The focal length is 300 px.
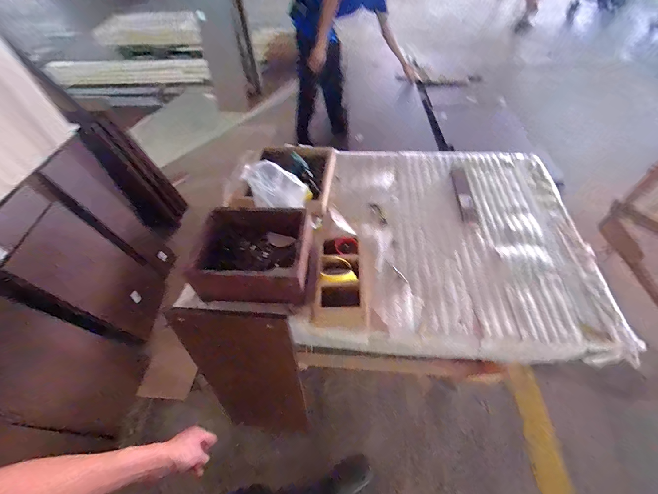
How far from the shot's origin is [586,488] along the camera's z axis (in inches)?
60.71

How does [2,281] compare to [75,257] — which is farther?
[75,257]

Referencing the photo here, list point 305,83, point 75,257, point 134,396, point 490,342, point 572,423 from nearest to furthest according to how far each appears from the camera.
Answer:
point 490,342, point 75,257, point 134,396, point 572,423, point 305,83

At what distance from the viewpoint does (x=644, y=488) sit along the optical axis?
1.400m

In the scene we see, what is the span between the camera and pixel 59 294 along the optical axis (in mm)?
1285

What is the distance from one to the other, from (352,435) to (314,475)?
22.9 cm

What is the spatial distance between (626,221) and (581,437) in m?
1.281

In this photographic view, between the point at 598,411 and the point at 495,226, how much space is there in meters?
1.388

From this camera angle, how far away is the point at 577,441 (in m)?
1.654

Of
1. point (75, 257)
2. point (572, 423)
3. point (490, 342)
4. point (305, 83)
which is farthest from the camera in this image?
point (305, 83)

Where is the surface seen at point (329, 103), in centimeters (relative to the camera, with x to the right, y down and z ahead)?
(0.7, -125.9, 264.5)

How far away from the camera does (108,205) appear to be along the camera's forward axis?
1549 millimetres

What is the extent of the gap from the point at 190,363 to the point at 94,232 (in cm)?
77.6

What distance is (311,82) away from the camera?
235.0 centimetres

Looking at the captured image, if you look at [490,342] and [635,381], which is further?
[635,381]

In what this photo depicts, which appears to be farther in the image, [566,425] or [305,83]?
[305,83]

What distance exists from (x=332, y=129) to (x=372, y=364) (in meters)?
2.028

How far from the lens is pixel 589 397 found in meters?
1.637

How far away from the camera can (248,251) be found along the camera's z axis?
960mm

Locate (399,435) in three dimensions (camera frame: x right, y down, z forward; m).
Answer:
(0.330, 0.876, 1.401)

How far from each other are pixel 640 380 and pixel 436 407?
107.2cm

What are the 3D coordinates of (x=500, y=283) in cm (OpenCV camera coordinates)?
(51.9, 10.9, 90.9)

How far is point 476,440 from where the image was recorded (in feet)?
4.449
